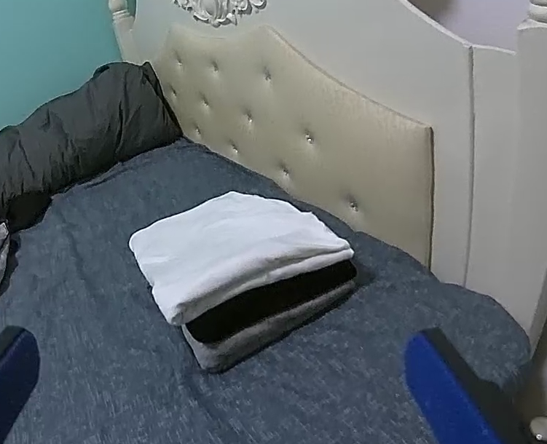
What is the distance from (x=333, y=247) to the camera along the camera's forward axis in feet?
1.819

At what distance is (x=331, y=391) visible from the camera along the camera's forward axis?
0.478 meters

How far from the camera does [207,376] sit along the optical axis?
536mm

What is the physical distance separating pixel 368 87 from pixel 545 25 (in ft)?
0.943

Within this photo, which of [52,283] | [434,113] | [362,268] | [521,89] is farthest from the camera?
[52,283]

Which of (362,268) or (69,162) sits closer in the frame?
(362,268)

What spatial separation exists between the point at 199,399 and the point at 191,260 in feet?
0.586

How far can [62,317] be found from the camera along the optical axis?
692 mm

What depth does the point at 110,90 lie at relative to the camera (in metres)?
1.091

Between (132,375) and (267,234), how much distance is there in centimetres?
26.4

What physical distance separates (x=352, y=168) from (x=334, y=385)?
334 millimetres

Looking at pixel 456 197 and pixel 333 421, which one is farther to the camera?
pixel 456 197

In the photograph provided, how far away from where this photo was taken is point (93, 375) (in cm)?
56.8

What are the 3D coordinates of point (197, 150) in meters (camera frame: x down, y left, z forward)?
(-0.179, 0.190, 1.097)

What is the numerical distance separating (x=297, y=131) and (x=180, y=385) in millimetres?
450

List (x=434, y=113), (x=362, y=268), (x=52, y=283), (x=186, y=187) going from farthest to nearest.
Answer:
1. (x=186, y=187)
2. (x=52, y=283)
3. (x=362, y=268)
4. (x=434, y=113)

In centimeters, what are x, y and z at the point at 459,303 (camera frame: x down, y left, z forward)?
(10.7, -24.7, 54.9)

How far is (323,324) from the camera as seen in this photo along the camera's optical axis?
1.871ft

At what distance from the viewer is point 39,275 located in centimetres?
81.6

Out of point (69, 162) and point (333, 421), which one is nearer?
point (333, 421)

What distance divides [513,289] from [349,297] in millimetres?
224

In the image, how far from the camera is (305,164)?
775mm

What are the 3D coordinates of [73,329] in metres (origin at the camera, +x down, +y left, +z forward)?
(0.178, 0.320, 0.661)
